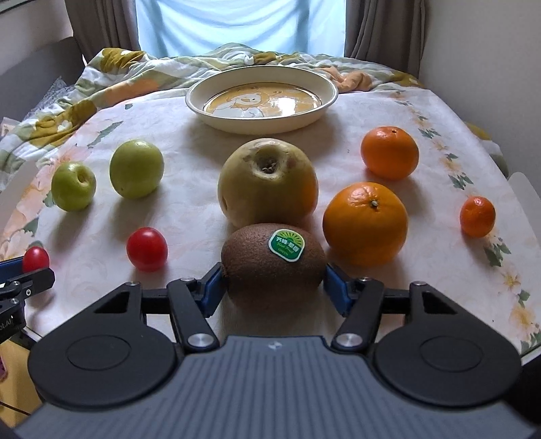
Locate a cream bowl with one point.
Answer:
(262,117)

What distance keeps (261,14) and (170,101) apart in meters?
1.226

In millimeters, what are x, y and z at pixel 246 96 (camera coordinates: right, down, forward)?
(-38, -158, 333)

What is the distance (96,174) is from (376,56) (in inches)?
56.68

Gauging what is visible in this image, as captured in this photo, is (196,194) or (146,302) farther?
(196,194)

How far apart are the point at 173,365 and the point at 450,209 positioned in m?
0.243

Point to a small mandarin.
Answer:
(477,216)

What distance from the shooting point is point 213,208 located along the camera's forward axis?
201 millimetres

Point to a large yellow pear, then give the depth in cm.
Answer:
[267,182], 14.8 cm

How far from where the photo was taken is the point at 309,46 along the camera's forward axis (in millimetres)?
1279

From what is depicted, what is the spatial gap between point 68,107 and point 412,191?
117.8 cm

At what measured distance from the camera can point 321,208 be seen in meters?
0.198

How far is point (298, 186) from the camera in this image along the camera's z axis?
15.2 centimetres

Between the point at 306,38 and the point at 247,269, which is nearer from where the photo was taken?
the point at 247,269

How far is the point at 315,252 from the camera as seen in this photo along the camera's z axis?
0.393 ft

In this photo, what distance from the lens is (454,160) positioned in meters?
0.246

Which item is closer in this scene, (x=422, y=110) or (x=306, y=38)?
(x=422, y=110)

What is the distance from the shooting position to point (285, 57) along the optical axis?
1.011m

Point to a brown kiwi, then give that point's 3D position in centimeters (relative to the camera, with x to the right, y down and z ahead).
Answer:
(273, 262), at (0.0, 2.4, 11.0)

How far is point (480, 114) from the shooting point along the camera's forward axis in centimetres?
65.9

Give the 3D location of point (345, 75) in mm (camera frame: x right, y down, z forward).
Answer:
(272, -500, 833)
